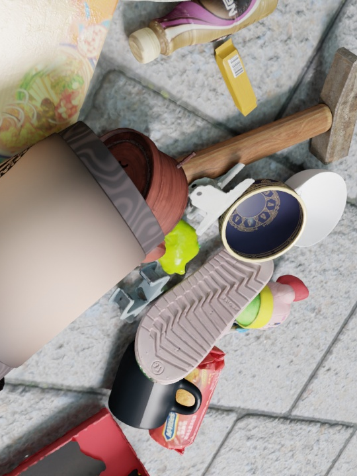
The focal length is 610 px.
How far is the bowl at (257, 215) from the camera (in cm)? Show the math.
Opposite edges: (219, 220), (305, 220)
Physical size ≈ 11.1 cm
Size in the image = 305 - 219 = 86 px
Distance = focal length · physical size / size in the image = 610 · 11.1 / 86 = 78.7 cm
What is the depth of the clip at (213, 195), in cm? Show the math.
Opposite edges: (243, 163), (185, 221)
Physical size ≈ 9.8 cm
Size in the image = √((243 - 185)² + (221 - 163)²) = 82 px
Distance = focal length · physical size / size in the image = 610 · 9.8 / 82 = 72.9 cm
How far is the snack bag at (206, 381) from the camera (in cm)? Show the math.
Opposite edges: (224, 353), (161, 446)
Physical size ≈ 16.4 cm
Size in the image = √((224 - 161)² + (446 - 353)²) = 112 px
Distance = focal length · physical size / size in the image = 610 · 16.4 / 112 = 89.3 cm
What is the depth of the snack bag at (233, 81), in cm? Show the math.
Opposite edges: (219, 40), (250, 113)
Physical size ≈ 9.3 cm
Size in the image = √((250 - 219)² + (113 - 40)²) = 79 px
Distance = focal length · physical size / size in the image = 610 · 9.3 / 79 = 71.8 cm
